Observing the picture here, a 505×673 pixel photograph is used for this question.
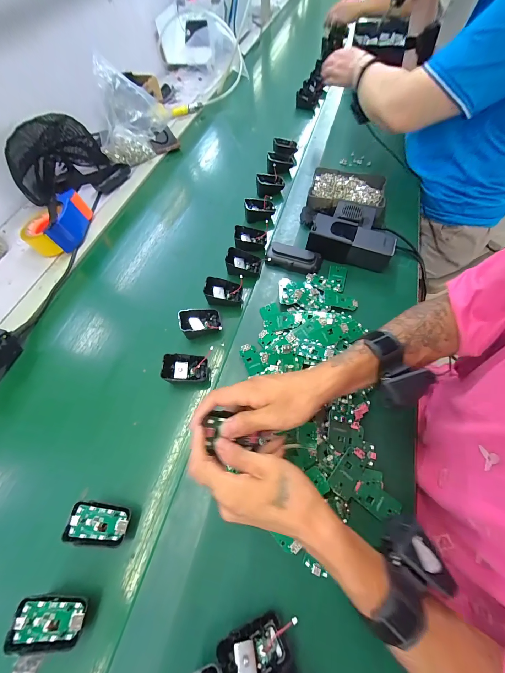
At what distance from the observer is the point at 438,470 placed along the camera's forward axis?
32.8cm

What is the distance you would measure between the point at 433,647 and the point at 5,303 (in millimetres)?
797

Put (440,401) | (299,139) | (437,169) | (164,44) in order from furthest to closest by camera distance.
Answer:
(164,44) → (299,139) → (437,169) → (440,401)

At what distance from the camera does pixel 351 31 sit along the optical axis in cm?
116.0

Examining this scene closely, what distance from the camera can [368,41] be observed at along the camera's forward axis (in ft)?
3.40

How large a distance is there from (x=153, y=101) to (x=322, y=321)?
28.80 inches

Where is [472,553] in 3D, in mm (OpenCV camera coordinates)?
(223, 221, 272)

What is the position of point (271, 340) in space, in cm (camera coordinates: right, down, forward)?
(3.2, 0.7, 44.7)

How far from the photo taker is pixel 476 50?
0.48 m

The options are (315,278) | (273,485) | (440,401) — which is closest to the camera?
(273,485)

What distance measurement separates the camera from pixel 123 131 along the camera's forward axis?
29.09 inches

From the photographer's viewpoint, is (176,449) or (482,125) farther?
(482,125)

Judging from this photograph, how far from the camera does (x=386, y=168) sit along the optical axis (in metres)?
0.70

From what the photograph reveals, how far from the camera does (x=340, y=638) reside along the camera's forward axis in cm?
29.9

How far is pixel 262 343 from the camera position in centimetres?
45.3

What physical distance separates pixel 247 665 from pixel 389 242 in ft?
1.97

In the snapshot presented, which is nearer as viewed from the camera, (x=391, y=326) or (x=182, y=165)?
(x=391, y=326)

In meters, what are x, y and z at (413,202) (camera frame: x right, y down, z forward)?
(0.422, -0.352, 0.704)

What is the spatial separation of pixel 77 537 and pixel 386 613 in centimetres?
33.3

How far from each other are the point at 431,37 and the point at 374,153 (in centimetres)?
32.0

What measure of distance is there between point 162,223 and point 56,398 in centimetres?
45.3

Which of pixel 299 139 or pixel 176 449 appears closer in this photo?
pixel 176 449

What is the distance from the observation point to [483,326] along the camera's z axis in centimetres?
30.1
